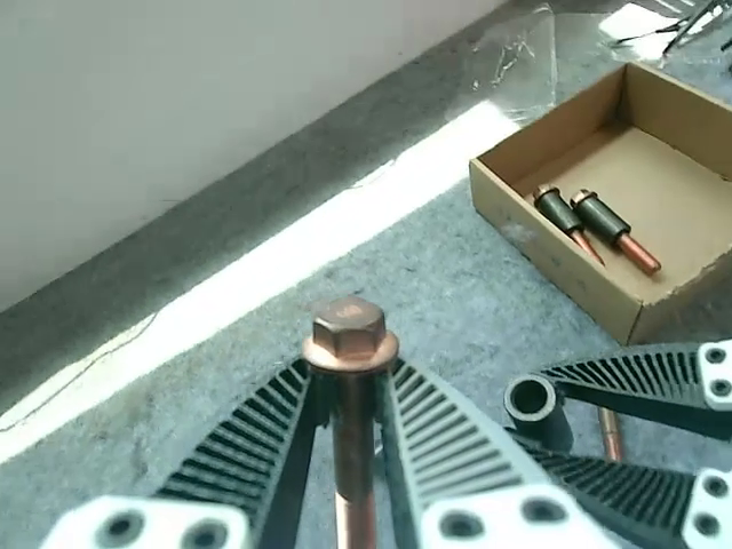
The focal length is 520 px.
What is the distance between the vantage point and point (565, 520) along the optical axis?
0.07m

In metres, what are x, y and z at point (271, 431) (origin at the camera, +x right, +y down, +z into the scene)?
(-0.018, 0.030, 0.098)

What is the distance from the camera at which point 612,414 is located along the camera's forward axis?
288mm

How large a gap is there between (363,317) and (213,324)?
31.8 cm

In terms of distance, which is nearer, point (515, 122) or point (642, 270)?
point (642, 270)

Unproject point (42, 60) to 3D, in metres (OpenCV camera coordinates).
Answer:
(-0.237, -0.156, 0.377)

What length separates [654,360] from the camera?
0.551ft

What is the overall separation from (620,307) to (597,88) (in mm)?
186

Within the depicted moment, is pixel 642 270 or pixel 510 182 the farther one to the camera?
pixel 510 182

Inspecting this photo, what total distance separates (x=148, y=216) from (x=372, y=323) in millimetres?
444

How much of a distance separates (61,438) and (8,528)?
65 mm

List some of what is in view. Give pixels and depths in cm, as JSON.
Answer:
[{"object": "copper bolt", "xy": [349, 335], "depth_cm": 11.3}, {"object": "sleeve", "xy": [536, 403], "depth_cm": 18.5}]

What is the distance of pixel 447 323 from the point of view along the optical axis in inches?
13.97

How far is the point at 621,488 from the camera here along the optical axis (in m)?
0.15

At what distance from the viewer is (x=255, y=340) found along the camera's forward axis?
0.39 m

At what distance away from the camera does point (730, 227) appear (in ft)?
1.12

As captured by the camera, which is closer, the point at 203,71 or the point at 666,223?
the point at 666,223

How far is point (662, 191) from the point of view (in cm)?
37.1
